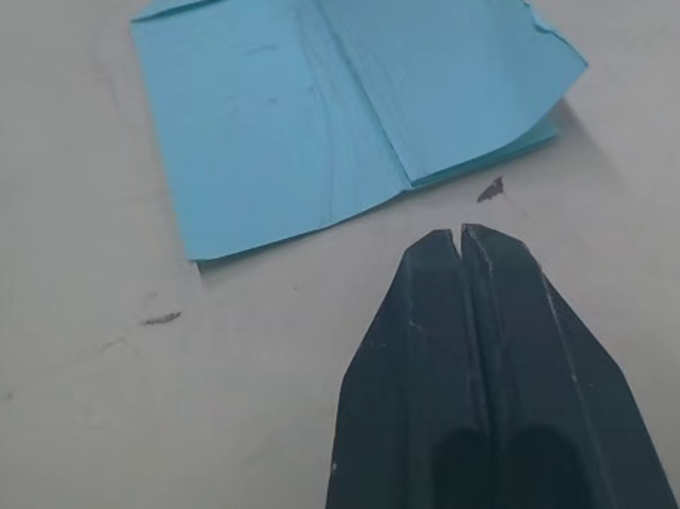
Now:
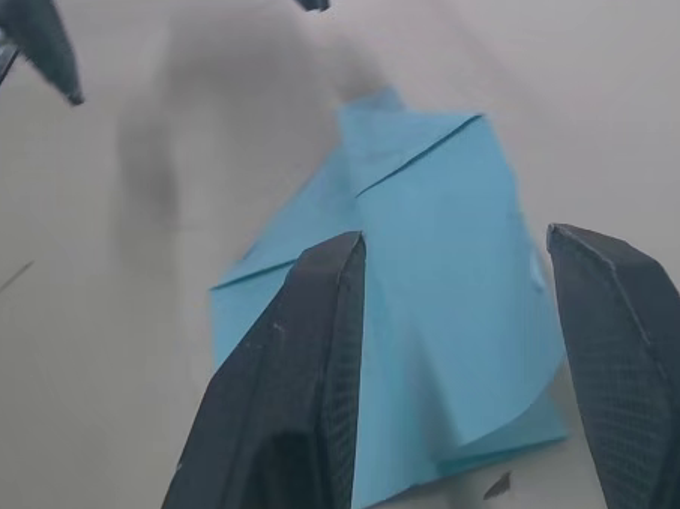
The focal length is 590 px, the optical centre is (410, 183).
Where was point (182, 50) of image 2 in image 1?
out of view
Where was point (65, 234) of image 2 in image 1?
out of view
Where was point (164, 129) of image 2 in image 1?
out of view
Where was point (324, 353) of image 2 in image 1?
on the gripper
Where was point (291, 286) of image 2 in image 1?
on the gripper
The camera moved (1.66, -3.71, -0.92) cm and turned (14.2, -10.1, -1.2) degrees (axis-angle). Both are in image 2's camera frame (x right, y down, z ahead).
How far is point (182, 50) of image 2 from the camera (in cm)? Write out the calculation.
In image 1: out of view, so can't triangulate
Estimated depth ≈ 26.9 cm
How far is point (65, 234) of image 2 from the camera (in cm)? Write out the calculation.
In image 1: out of view, so can't triangulate
Estimated depth ≈ 20.1 cm
